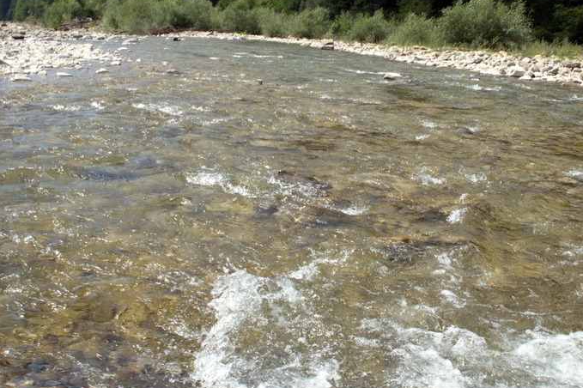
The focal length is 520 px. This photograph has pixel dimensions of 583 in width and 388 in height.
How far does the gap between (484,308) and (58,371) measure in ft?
7.67

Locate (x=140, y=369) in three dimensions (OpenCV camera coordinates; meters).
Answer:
(-0.73, 0.85, 2.72)

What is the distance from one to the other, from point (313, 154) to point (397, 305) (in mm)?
3387

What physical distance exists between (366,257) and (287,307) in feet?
2.82

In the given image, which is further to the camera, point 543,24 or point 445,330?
point 543,24

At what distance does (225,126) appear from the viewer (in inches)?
303

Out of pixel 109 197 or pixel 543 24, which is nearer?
pixel 109 197

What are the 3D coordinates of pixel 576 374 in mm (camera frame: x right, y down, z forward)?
(1436, 909, 2557)

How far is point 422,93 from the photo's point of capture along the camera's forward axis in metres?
11.3

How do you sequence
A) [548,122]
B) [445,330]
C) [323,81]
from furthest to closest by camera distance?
[323,81] → [548,122] → [445,330]

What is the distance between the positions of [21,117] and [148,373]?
21.8ft

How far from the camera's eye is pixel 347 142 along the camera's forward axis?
7024mm

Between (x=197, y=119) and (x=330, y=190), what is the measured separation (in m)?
3.62

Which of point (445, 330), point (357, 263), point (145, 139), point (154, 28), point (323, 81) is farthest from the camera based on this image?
point (154, 28)

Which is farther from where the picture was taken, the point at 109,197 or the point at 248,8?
the point at 248,8

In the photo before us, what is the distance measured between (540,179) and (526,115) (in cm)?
397

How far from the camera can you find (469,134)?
24.7 ft

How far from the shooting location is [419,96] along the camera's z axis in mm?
10913

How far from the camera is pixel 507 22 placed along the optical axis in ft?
64.6

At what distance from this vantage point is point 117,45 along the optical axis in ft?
75.8

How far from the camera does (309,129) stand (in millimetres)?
7708

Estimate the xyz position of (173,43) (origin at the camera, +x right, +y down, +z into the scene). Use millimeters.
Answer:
(-5567, -7195, 24940)

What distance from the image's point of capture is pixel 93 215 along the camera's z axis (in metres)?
4.54
